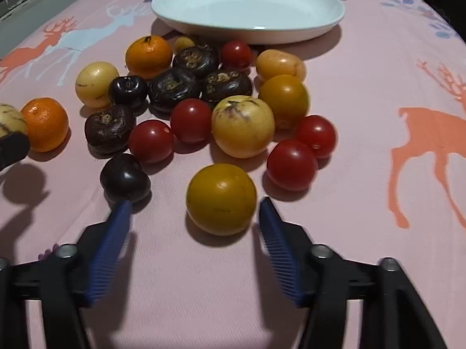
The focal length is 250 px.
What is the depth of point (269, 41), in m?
0.224
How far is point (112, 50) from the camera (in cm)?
29.5
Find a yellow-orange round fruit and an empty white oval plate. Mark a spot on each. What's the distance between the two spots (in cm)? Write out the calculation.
Yellow-orange round fruit: at (220, 200), depth ≈ 11.5 cm
Empty white oval plate: at (249, 5), depth ≈ 32.6 cm
Gap in the image plane ≈ 23.3 cm
Depth gap = 32.6 − 11.5 = 21.1 cm
Straight-line distance = √(gap in the image plane² + depth gap²) = √(23.3² + 21.1²) = 31.4 cm
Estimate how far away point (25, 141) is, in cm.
13.0
